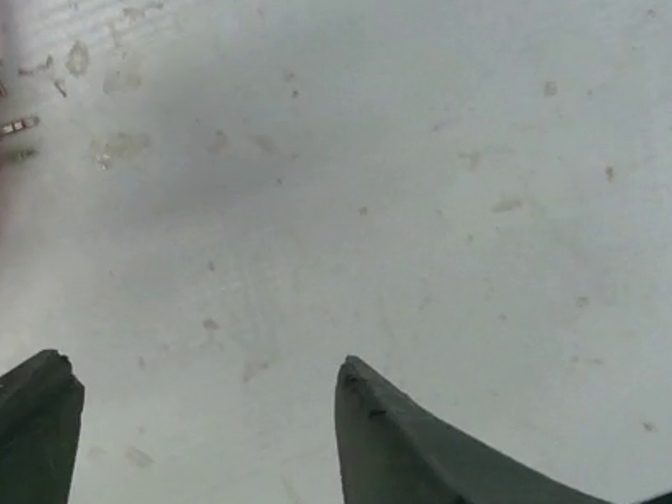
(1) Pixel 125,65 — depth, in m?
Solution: I'd estimate 0.240 m.
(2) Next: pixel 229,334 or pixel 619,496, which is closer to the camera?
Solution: Pixel 229,334.
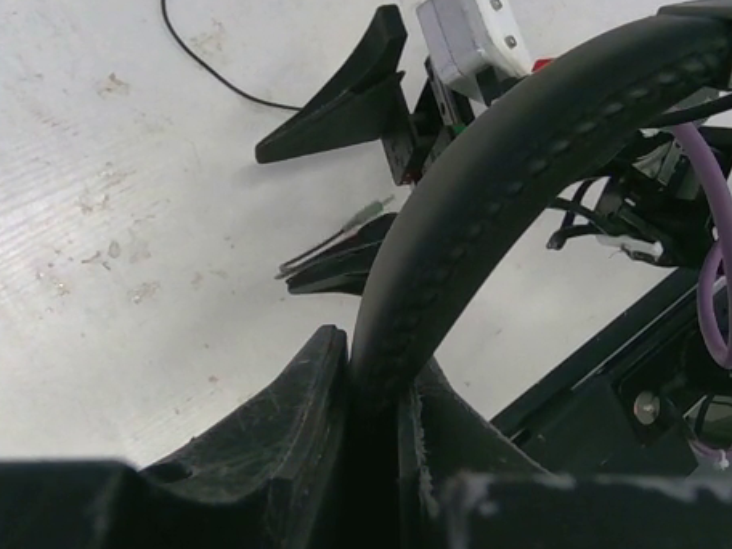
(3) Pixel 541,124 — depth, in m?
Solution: I'd estimate 0.096 m.
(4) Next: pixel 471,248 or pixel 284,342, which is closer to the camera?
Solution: Pixel 471,248.
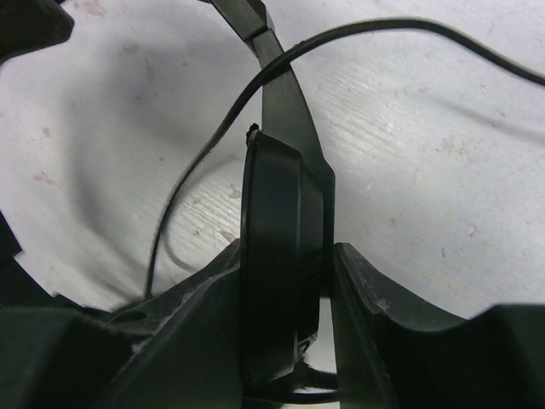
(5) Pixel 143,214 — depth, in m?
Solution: I'd estimate 0.208 m.
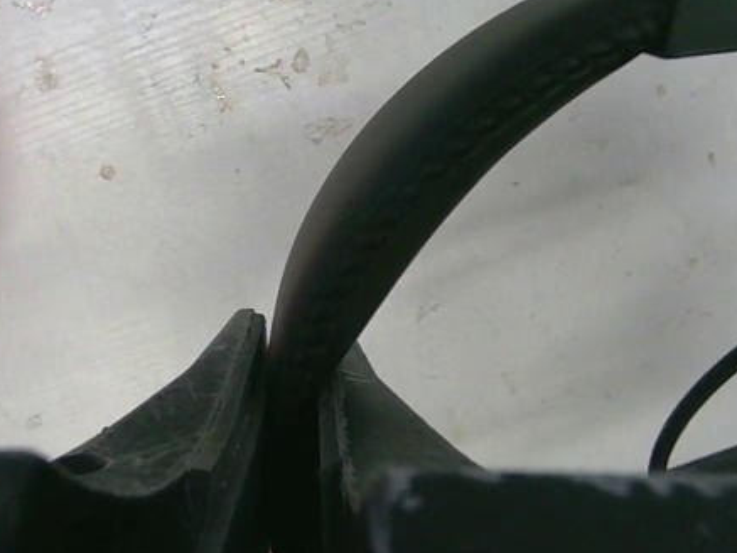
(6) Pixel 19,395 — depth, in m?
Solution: I'd estimate 0.340 m.
